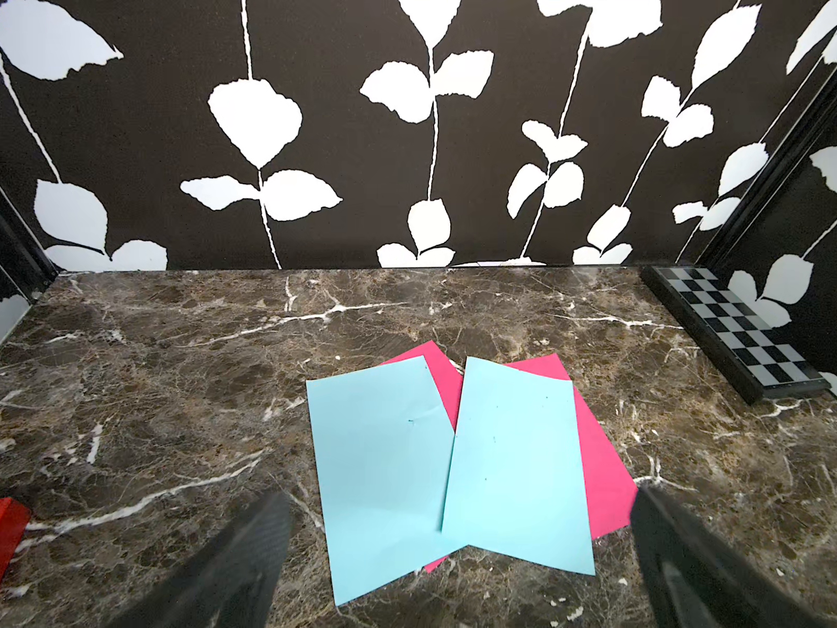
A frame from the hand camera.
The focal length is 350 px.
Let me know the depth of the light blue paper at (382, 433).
0.393 metres

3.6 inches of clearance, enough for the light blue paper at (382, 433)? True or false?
false

